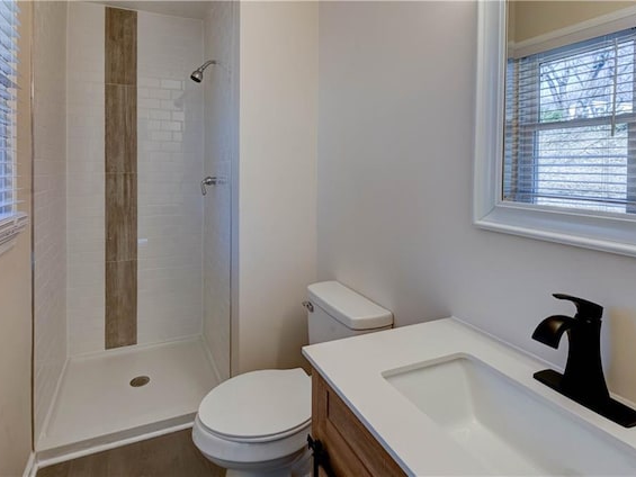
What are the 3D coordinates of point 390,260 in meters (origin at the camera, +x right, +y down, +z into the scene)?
(0.26, 0.08, 1.48)

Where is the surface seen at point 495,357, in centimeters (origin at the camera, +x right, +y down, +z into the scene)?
(43, 28, 98)

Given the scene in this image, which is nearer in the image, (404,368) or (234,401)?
(404,368)

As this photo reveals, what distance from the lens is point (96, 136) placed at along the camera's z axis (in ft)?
8.50

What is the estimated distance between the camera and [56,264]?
7.50 ft

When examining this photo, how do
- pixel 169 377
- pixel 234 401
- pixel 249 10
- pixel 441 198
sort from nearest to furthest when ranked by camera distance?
pixel 441 198 < pixel 234 401 < pixel 249 10 < pixel 169 377

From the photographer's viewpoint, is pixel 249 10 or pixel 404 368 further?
pixel 249 10

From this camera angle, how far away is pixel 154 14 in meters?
2.66

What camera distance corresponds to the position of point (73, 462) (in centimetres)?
176

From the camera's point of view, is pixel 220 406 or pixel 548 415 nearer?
pixel 548 415

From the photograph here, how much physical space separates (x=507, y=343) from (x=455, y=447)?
45 centimetres

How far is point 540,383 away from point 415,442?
1.17 ft

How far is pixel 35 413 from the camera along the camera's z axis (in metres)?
1.74

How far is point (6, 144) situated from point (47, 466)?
1.37m

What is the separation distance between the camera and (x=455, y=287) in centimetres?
119

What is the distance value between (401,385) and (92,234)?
8.01 ft

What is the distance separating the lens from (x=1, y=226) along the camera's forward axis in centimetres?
118

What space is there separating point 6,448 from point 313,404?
114 cm

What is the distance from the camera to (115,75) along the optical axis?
8.56 ft

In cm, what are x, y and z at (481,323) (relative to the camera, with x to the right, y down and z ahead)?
(44, 23, 110)

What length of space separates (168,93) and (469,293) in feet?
8.10

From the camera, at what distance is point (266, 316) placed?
6.34 feet

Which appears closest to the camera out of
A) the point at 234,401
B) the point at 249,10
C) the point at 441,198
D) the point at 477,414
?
the point at 477,414
